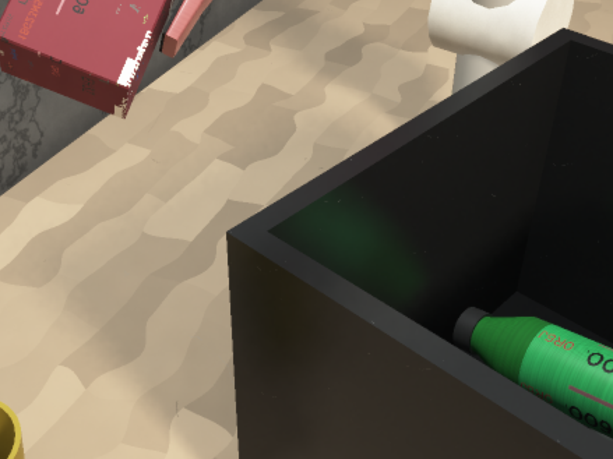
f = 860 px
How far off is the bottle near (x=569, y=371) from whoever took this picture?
approx. 51.6 cm
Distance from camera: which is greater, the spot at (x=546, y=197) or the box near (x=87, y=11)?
the spot at (x=546, y=197)
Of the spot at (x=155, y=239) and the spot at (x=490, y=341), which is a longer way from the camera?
the spot at (x=155, y=239)
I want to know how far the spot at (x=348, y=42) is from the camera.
approx. 103.3 cm
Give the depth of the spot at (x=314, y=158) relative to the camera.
approx. 83.3 cm
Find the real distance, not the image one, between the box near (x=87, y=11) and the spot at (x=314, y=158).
approx. 50.7 cm
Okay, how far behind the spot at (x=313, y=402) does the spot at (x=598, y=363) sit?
approx. 10.8 cm
